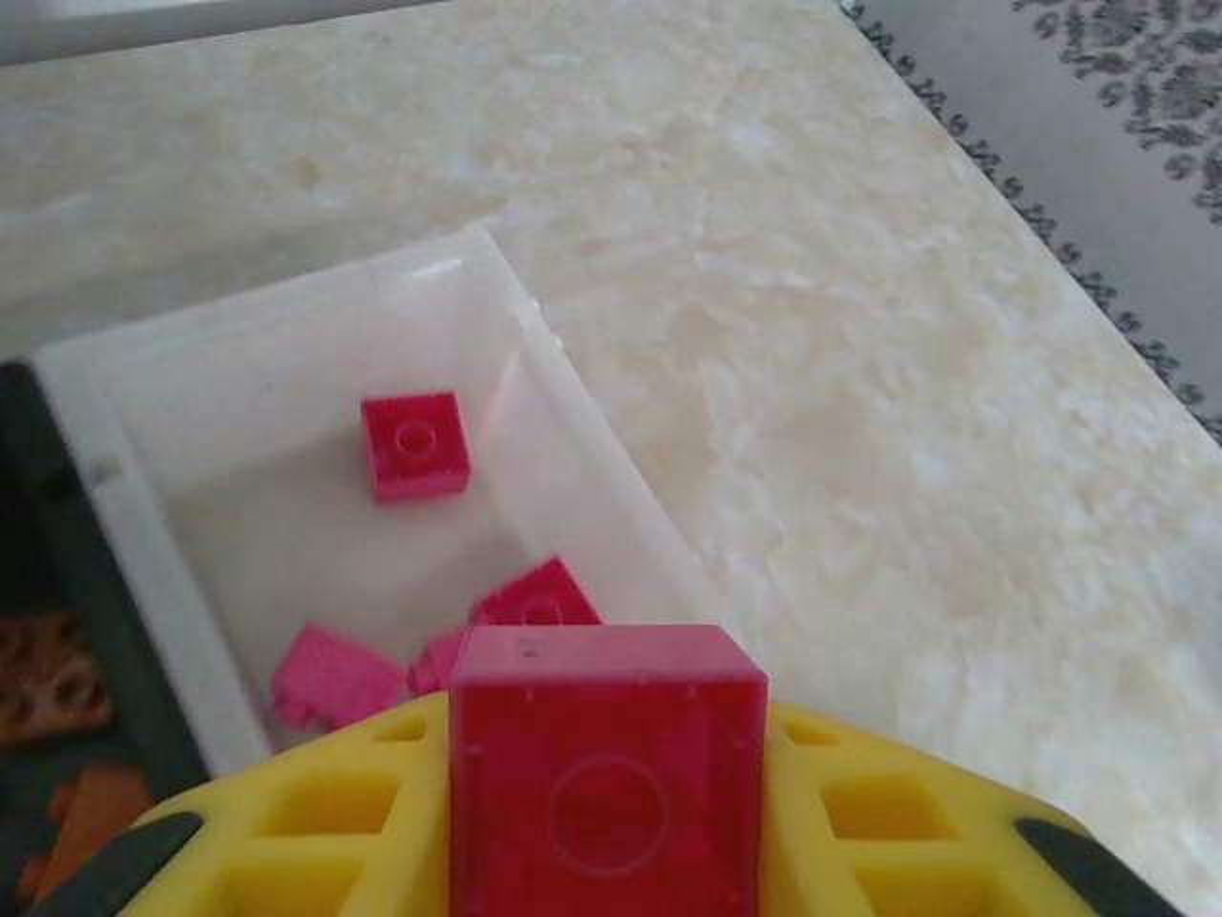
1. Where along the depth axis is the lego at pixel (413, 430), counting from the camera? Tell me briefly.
The depth is 25.1 cm.
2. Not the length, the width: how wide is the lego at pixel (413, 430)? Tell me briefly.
Close to 3.2 cm.
